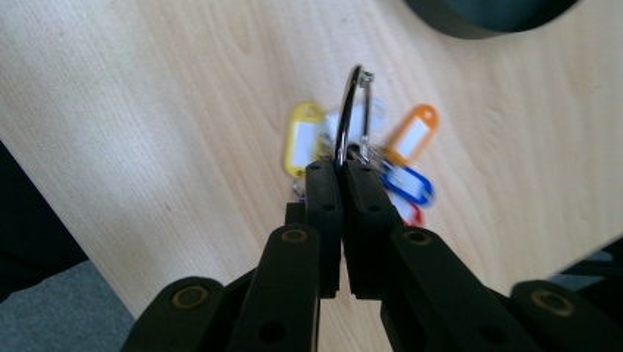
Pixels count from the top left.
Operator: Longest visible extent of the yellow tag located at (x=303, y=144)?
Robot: 4.6cm or so.
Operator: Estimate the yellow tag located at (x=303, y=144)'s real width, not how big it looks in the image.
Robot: About 2.1cm across.
